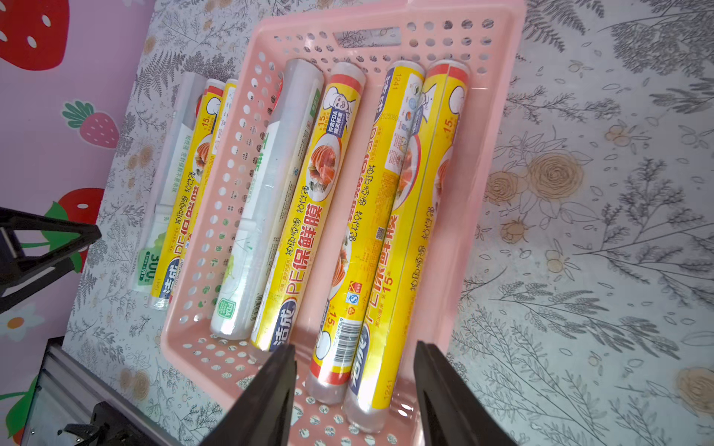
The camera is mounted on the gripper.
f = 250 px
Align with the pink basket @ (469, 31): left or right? Right.
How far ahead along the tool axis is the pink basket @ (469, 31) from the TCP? 7.1 inches.
